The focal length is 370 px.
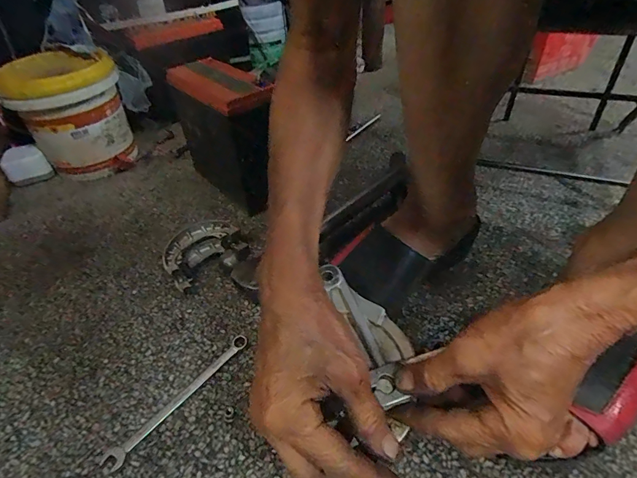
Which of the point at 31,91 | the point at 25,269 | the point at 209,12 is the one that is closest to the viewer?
the point at 25,269

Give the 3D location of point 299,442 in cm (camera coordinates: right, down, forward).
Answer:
(-1.0, 10.7, 19.5)

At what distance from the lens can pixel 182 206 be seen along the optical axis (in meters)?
0.577

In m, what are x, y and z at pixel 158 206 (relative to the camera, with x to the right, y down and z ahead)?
(-0.259, -0.052, 0.583)

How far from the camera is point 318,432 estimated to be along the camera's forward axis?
19.6cm

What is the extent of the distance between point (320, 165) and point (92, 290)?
1.164ft

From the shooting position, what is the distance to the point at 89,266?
18.99 inches

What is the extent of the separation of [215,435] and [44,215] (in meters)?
0.484

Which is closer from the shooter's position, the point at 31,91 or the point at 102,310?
the point at 102,310

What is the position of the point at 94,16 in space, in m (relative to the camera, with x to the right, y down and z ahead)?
(-0.434, -0.428, 0.695)

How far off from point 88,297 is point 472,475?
444 millimetres

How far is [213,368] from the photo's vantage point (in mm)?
360

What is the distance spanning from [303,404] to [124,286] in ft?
1.150

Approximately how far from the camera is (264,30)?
940 millimetres

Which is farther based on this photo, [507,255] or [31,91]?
[31,91]

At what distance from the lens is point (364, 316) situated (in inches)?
12.97

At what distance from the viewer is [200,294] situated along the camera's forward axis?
17.07 inches

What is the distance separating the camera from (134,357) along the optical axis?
14.82 inches

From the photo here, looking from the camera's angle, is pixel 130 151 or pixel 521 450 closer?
pixel 521 450

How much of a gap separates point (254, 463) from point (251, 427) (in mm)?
28

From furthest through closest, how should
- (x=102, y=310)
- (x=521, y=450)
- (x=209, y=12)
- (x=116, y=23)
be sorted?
(x=209, y=12) > (x=116, y=23) > (x=102, y=310) > (x=521, y=450)

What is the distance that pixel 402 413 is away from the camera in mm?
252

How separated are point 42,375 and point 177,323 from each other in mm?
141
